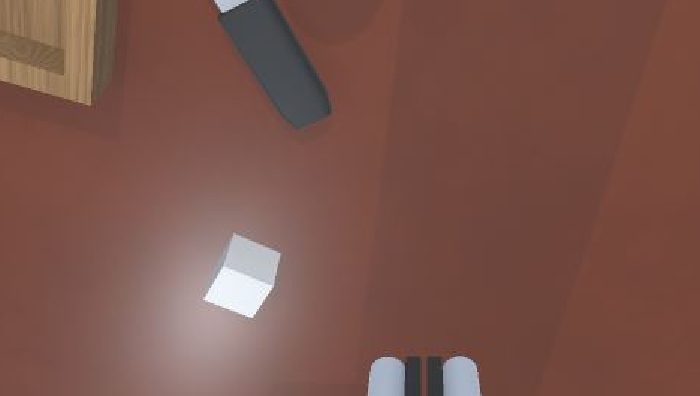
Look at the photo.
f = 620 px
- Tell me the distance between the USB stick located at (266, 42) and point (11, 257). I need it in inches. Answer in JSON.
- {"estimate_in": 5.6}
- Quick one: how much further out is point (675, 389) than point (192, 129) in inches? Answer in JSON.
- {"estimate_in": 2.6}
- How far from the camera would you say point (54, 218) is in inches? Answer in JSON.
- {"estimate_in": 9.6}
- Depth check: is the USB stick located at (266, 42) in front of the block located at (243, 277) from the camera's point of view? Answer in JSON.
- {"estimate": true}
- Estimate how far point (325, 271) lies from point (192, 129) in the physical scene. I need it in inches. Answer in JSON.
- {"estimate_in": 3.0}
